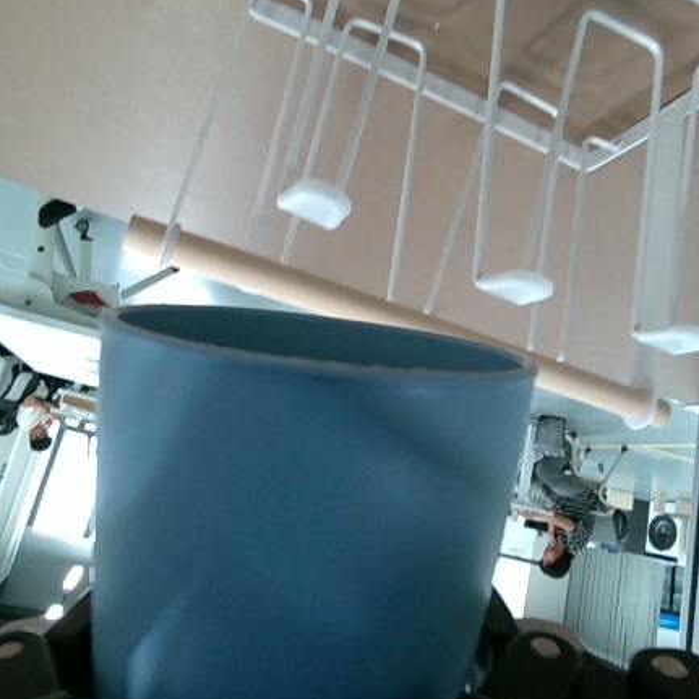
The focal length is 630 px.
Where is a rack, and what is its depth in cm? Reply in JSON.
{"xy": [536, 138], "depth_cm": 38.2}
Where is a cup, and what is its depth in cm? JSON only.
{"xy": [304, 498], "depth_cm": 8.3}
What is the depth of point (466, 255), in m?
0.58
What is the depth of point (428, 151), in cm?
43.1
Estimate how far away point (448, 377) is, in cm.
8.4
